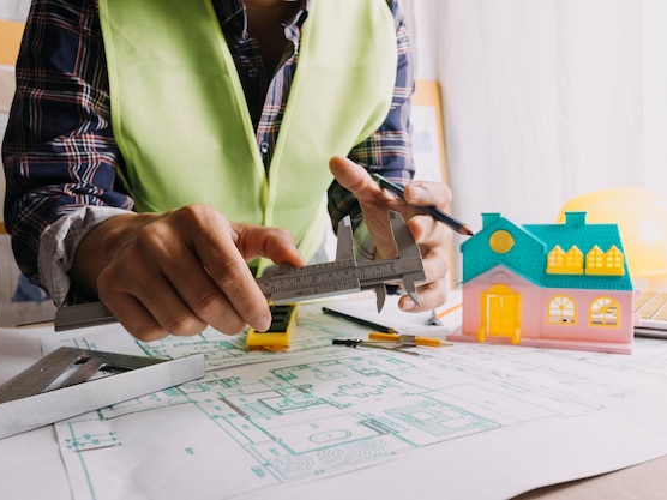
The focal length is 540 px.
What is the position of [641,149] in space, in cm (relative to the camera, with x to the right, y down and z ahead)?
(68, -22, 119)

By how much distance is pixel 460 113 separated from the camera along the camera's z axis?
1785mm

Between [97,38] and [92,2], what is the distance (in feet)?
0.16

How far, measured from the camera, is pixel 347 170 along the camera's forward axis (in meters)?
0.71

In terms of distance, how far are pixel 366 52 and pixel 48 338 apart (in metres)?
0.69

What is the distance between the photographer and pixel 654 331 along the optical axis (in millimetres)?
717

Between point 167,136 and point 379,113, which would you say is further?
point 379,113

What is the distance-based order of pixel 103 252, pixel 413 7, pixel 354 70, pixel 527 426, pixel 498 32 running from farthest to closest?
pixel 413 7 > pixel 498 32 > pixel 354 70 > pixel 103 252 > pixel 527 426

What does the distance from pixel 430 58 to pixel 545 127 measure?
622 millimetres

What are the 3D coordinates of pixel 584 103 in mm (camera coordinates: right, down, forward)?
(608, -354, 1309)

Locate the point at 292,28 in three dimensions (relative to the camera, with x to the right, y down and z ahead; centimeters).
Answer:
(-7, -36, 89)

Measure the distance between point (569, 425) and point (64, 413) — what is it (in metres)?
0.41

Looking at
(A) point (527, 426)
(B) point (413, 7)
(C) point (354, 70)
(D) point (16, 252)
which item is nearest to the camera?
(A) point (527, 426)

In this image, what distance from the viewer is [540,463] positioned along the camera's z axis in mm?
365

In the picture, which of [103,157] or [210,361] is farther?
[103,157]

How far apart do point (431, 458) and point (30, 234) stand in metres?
0.60

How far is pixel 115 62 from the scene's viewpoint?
0.81 meters

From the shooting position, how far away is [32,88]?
2.58 ft

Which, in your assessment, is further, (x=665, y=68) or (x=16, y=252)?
(x=665, y=68)

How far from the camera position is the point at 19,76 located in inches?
31.6

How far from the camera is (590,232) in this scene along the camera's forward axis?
0.69 metres

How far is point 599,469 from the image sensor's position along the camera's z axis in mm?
359

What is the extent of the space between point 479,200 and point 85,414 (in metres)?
1.44
